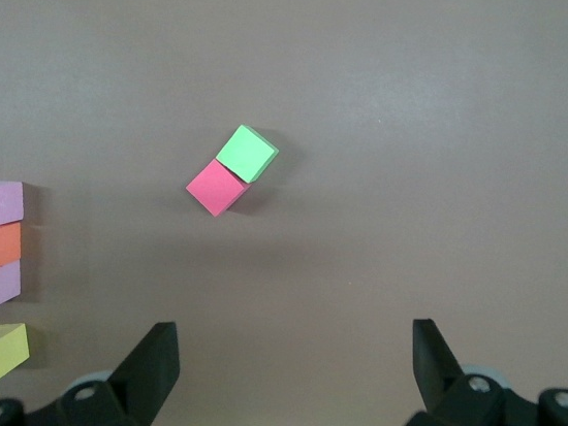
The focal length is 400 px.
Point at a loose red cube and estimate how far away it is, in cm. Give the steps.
Position in the image: (217, 188)
Edges: (201, 172), (233, 202)
Apparent size = √((233 − 201)² + (202 − 172)²) = 44 px
Physical size ≈ 6.2 cm
Distance from the camera = focal length × physical size / apparent size = 400 × 6.2 / 44 = 56.4 cm
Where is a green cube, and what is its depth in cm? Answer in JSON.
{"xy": [248, 153], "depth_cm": 55.1}
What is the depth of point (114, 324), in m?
0.648
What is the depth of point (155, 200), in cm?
62.4
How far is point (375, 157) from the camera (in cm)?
60.9
